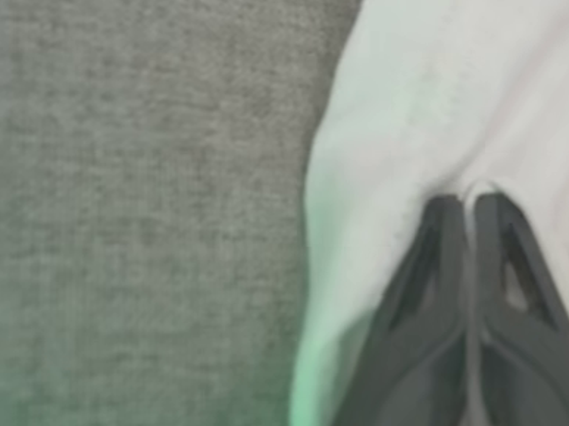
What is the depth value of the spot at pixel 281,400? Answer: 8.8 cm.
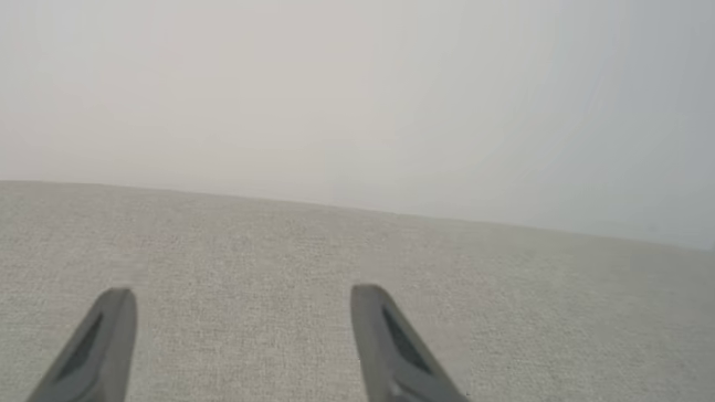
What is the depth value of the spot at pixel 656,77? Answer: 73.5 cm.
